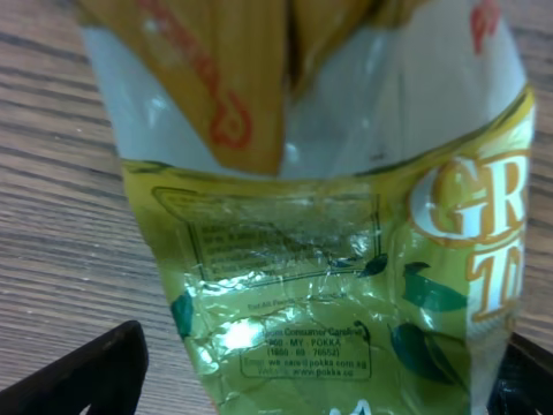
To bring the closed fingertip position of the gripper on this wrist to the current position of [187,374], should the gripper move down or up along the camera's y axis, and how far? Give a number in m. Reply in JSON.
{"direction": "down", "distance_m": 0.029}

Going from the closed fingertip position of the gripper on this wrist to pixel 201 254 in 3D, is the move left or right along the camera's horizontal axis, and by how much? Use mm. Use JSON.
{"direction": "left", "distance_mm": 23}

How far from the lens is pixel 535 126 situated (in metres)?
0.087

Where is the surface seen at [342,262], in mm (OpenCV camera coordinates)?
(13, 11, 73)

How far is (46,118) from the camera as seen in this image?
0.101m

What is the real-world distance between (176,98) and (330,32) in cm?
3.2

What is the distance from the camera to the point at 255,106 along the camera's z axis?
71 mm

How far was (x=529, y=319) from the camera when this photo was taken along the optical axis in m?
0.117

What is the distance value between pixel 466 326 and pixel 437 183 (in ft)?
0.093

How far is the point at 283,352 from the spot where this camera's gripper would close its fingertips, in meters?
0.018

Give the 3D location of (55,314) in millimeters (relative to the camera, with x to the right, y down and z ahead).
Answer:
(-76, 37, 136)

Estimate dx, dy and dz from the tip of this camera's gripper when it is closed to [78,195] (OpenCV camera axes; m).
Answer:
(-0.064, -0.038, 0.017)

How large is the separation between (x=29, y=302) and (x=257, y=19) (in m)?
0.123

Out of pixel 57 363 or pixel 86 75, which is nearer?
pixel 57 363

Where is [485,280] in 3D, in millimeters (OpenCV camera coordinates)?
(40, 14, 68)

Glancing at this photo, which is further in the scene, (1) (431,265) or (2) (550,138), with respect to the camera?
(2) (550,138)

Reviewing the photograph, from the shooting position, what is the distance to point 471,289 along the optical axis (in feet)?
0.222

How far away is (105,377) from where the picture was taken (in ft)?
0.263

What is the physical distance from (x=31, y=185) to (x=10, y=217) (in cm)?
1.5

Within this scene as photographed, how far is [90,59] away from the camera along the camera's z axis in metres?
0.091

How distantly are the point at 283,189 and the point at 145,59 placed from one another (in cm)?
3.7

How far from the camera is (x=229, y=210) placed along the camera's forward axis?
7.1 centimetres

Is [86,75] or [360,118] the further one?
[86,75]

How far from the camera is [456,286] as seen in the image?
0.068 meters

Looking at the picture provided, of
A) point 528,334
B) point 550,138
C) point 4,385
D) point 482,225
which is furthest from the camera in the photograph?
point 4,385

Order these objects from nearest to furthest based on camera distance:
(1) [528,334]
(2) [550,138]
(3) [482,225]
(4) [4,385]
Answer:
(3) [482,225], (2) [550,138], (1) [528,334], (4) [4,385]

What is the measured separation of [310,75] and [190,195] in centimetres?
3.2
